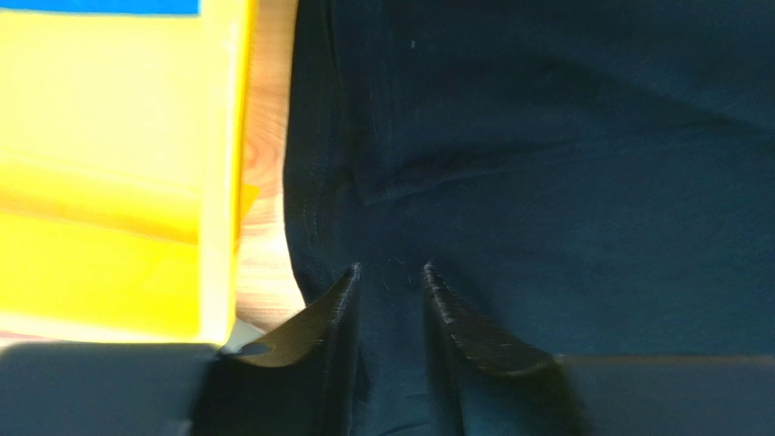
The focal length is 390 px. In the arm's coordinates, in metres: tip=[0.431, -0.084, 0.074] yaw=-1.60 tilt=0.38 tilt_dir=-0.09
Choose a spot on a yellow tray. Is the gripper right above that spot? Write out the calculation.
Yellow tray: pixel (122, 83)
Where the gripper would land: (389, 201)
Offset right in the image ≈ -0.117 m
Offset up in the image ≈ 0.059 m
Image right, in the arm's axes = (cos(yaw), sin(yaw)) = (cos(-1.60), sin(-1.60)) = (-0.029, -1.000)
Image up, in the arm's axes = (-sin(yaw), cos(yaw)) = (1.000, -0.029)
Move = offset right × image right + offset up × image up = -0.117 × (-0.029, -1.000) + 0.059 × (1.000, -0.029) = (0.062, 0.115) m
Target = tip + move = (0.431, -0.084) + (0.062, 0.115) = (0.493, 0.031) m
Distance to move = √(0.062² + 0.115²) = 0.131 m
Lined up (within 0.02 m)? 0.131 ≥ 0.02, so no
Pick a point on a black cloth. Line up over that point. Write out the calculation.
Black cloth: pixel (531, 138)
Where the gripper would land: (389, 201)
Offset right in the image ≈ 0.068 m
Offset up in the image ≈ 0.034 m
Image right, in the arm's axes = (cos(yaw), sin(yaw)) = (cos(-1.60), sin(-1.60)) = (-0.029, -1.000)
Image up, in the arm's axes = (-sin(yaw), cos(yaw)) = (1.000, -0.029)
Move = offset right × image right + offset up × image up = 0.068 × (-0.029, -1.000) + 0.034 × (1.000, -0.029) = (0.032, -0.069) m
Target = tip + move = (0.431, -0.084) + (0.032, -0.069) = (0.463, -0.153) m
Distance to move = √(0.032² + (-0.069)²) = 0.076 m
Already lined up (within 0.02 m)? 0.076 ≥ 0.02, so no
